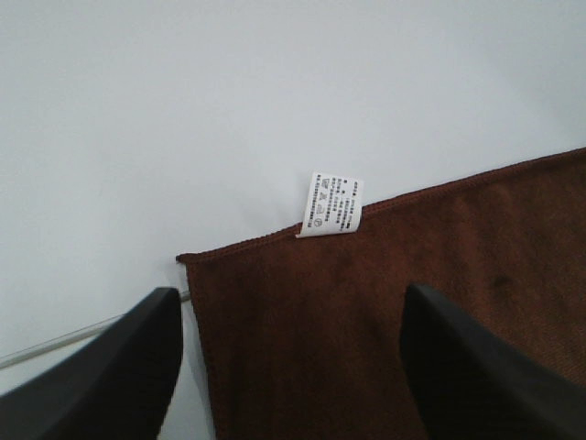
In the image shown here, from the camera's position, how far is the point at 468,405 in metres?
0.083

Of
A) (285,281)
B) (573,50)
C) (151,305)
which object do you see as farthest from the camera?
(573,50)

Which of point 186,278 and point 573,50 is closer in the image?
point 186,278

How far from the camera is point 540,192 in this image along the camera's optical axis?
238 mm

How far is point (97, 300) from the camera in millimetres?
190

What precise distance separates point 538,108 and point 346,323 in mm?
185

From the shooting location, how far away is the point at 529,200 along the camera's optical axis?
23.4 centimetres

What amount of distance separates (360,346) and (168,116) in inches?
6.21

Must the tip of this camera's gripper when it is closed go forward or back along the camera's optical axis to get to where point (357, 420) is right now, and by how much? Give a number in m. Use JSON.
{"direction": "forward", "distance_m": 0.048}

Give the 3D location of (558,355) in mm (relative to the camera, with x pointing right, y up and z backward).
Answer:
(111, -64, -189)

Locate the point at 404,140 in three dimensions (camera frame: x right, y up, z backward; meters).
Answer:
(0.063, 0.033, -0.253)

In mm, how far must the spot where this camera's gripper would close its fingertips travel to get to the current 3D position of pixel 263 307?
73

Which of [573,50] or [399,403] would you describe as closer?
[399,403]

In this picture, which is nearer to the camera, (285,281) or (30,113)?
(285,281)

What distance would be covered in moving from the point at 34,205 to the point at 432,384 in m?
0.193

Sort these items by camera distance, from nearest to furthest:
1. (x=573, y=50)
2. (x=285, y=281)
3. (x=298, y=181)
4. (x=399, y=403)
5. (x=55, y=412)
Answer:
(x=55, y=412) → (x=399, y=403) → (x=285, y=281) → (x=298, y=181) → (x=573, y=50)

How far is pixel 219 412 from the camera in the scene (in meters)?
0.168

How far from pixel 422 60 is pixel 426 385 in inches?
9.36

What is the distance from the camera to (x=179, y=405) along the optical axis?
171 millimetres

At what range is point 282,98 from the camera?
0.874ft

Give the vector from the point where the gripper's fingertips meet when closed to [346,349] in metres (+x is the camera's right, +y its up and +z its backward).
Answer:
(0.022, -0.029, -0.063)

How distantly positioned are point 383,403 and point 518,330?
6.9 centimetres

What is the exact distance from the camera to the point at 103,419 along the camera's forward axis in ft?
0.237

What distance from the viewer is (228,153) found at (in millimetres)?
240

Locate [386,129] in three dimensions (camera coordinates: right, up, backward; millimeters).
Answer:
(54, 40, -257)

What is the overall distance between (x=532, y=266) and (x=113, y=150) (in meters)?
0.213

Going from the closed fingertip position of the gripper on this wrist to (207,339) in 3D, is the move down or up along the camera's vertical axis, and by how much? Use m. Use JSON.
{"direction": "down", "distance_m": 0.024}
